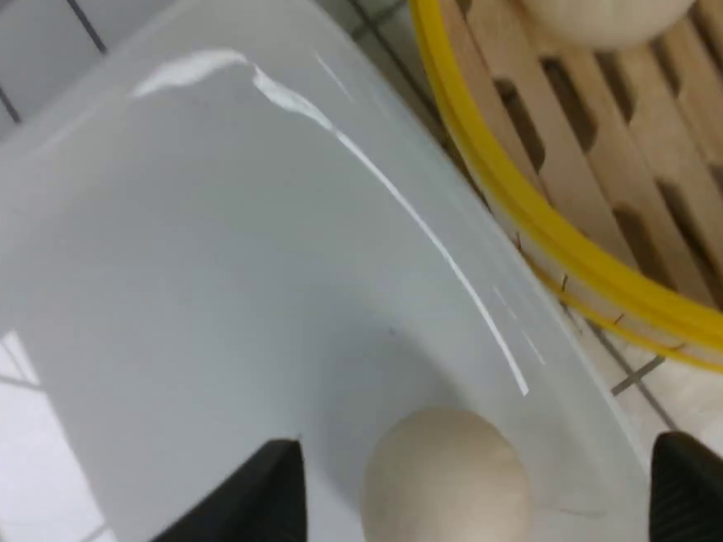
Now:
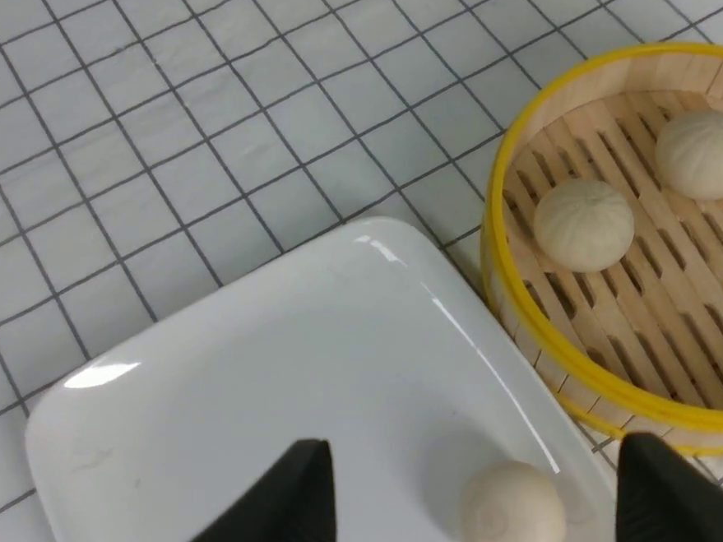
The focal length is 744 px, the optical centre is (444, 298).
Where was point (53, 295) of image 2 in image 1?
out of view
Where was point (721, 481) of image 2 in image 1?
out of view
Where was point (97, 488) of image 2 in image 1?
out of view
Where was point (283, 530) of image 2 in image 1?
on the gripper
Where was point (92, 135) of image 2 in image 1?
out of view
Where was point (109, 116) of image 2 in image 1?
out of view
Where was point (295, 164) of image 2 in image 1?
out of view
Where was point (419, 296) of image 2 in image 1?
[343, 129]
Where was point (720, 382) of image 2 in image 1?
out of view
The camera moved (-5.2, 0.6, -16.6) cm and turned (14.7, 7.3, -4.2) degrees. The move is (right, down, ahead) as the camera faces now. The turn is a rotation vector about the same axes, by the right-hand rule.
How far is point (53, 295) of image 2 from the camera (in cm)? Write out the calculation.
Match in image 1: out of view, so can't triangulate
Depth ~ 43.5 cm
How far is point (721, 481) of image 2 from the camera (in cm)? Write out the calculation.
Match in image 1: out of view, so can't triangulate
Depth ~ 38.8 cm
